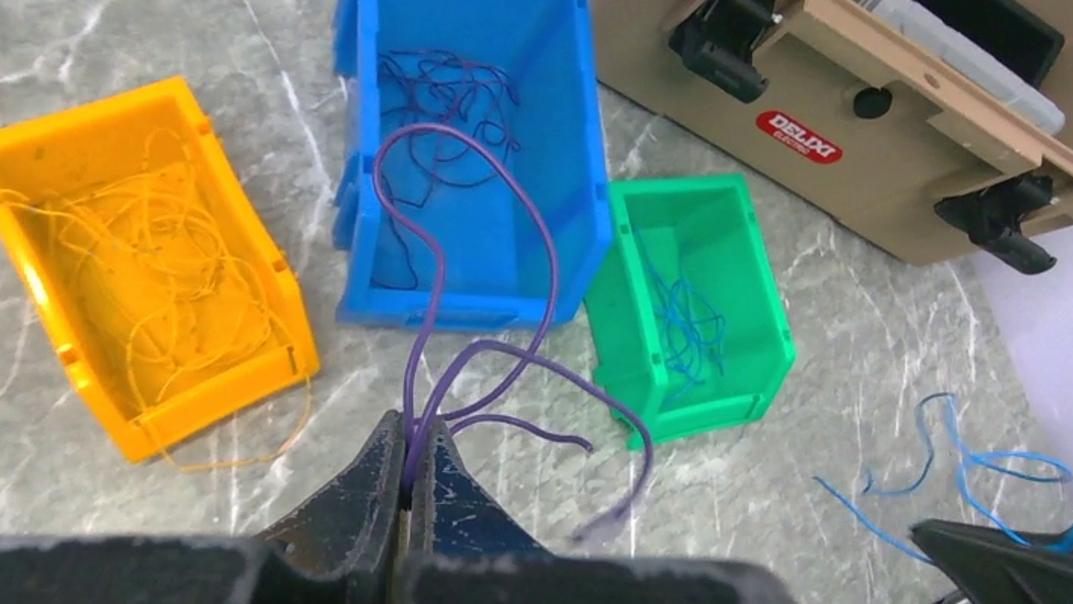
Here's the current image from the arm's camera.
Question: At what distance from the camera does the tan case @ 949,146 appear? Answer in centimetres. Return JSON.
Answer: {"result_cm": 47.2}

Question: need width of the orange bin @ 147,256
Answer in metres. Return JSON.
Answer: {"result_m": 0.118}

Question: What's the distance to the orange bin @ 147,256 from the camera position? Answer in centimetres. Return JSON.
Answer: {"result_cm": 40.9}

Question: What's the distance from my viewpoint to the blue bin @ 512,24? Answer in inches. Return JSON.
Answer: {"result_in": 18.8}

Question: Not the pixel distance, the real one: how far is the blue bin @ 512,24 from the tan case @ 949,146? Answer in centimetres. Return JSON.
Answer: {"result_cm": 33.2}

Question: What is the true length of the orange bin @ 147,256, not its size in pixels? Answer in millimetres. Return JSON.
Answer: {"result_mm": 182}

